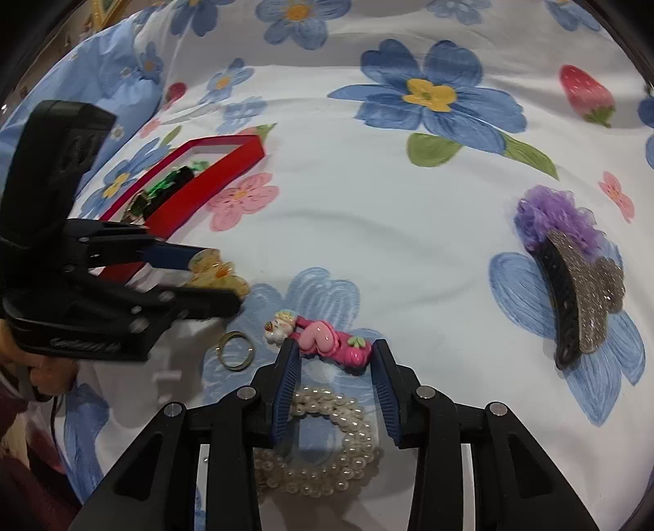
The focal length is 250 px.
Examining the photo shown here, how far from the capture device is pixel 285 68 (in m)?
0.34

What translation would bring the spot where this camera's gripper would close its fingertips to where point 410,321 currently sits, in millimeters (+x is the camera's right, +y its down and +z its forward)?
(41, -14, 1)

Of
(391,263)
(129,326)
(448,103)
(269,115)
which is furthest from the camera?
(269,115)

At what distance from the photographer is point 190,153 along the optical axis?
0.34 metres

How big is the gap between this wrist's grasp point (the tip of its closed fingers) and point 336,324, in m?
0.01

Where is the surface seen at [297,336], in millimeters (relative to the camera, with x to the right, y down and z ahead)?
(-19, 30, 134)

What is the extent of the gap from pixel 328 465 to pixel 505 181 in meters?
0.25

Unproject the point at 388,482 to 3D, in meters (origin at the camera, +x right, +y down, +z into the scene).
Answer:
(0.026, 0.093, 0.086)

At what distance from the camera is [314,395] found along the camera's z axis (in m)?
0.11

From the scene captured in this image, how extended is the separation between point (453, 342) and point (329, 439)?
80mm

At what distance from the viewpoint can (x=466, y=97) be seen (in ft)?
0.82

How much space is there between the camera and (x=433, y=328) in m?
0.12

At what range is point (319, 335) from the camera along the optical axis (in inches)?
4.87

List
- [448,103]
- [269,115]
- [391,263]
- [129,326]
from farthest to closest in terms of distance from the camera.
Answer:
[269,115], [448,103], [391,263], [129,326]

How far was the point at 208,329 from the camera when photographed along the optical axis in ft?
0.48

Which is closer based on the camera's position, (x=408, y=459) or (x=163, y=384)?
(x=408, y=459)

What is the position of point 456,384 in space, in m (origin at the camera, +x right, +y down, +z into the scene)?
(0.062, 0.052, 0.107)

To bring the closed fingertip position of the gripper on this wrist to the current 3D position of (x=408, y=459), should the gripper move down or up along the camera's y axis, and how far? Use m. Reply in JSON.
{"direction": "down", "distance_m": 0.047}

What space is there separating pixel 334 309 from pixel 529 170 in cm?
24.7

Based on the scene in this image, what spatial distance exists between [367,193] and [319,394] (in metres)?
0.15

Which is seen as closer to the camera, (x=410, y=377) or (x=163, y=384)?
(x=410, y=377)

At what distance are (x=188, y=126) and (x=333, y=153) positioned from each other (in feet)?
1.31

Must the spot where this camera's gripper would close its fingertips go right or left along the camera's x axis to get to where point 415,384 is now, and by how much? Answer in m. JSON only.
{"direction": "right", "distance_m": 0.030}

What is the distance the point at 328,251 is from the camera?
0.534ft

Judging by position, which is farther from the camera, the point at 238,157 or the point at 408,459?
the point at 238,157

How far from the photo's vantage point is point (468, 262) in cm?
14.2

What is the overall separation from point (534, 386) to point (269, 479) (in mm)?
143
